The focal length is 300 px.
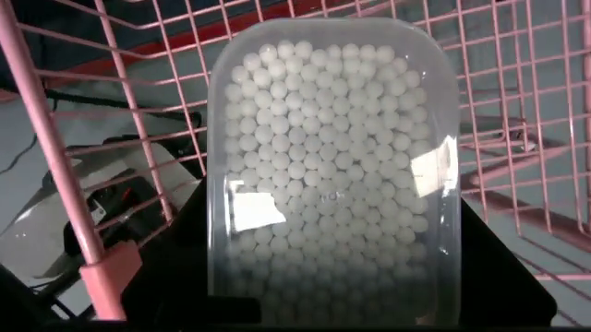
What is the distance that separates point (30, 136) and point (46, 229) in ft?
1.553

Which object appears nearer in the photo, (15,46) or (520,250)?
(15,46)

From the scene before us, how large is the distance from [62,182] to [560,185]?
112.2cm

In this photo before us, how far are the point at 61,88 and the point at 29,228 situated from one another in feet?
1.378

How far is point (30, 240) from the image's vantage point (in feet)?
2.641

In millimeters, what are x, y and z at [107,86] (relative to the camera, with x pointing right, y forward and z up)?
(-563, 912, 243)

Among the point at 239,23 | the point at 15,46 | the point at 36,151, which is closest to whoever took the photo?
the point at 15,46

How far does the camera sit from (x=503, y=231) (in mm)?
879

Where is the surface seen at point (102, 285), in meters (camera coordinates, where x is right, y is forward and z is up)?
(-0.112, 0.175, -0.070)

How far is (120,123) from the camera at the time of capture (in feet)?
3.086

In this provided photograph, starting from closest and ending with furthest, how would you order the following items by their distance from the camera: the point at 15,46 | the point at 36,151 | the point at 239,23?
the point at 15,46
the point at 239,23
the point at 36,151

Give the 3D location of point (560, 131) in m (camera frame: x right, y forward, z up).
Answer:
(0.742, 0.826, 0.096)

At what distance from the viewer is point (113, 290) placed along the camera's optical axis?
17.8 centimetres

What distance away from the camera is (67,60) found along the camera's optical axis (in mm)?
831

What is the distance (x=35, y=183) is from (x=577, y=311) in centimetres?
188.6

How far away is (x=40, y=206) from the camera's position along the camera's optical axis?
76.7cm

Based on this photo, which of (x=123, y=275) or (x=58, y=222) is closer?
(x=123, y=275)

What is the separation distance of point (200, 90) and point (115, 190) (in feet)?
1.166

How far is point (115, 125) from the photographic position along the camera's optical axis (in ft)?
3.110

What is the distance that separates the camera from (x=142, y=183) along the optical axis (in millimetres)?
745

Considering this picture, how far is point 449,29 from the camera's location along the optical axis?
781 millimetres

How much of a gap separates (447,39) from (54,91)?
1113mm
